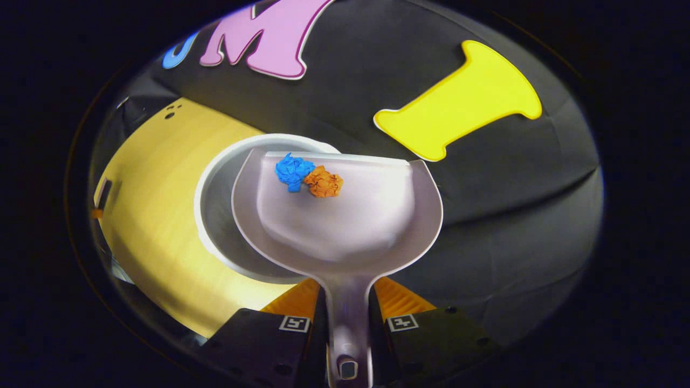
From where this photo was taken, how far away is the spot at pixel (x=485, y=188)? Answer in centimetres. 26.4 centimetres
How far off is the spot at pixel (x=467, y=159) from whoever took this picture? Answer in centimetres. 23.7 centimetres
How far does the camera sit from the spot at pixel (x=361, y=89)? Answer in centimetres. 21.4 centimetres
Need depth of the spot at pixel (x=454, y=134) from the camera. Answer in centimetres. 21.0 centimetres
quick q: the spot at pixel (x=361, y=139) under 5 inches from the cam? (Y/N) N
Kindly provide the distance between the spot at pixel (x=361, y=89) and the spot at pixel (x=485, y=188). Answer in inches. 12.2 inches
